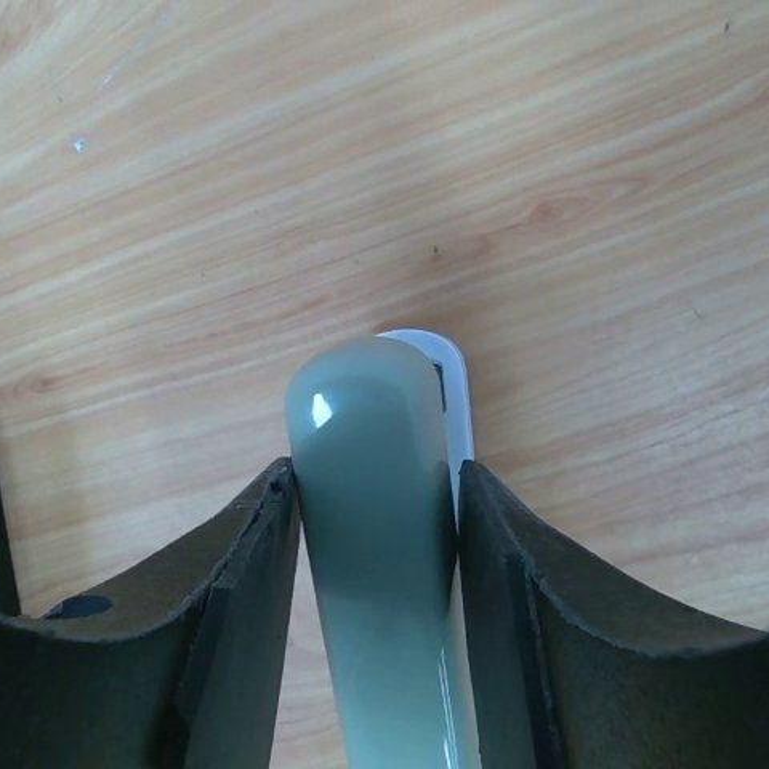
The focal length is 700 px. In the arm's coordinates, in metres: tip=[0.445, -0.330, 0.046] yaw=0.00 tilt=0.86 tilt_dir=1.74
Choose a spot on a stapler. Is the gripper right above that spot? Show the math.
Stapler: pixel (378, 529)
Where the gripper would land: (377, 471)
Gap right in the image ~ 0.004 m
Gap up in the image ~ -0.007 m
Image right, in the arm's axes = (cos(yaw), sin(yaw)) = (cos(0.00), sin(0.00)) = (1.000, 0.000)
Image up, in the arm's axes = (-sin(yaw), cos(yaw)) = (0.000, 1.000)
Move = gap right * image right + gap up * image up = 0.004 * (1.000, 0.000) + (-0.007) * (0.000, 1.000) = (0.004, -0.007) m
New position = tip + move = (0.445, -0.330) + (0.004, -0.007) = (0.449, -0.337) m
Length of the move = sqrt(0.004**2 + (-0.007)**2) = 0.008 m
Lined up (within 0.02 m)? 0.008 < 0.02, so yes
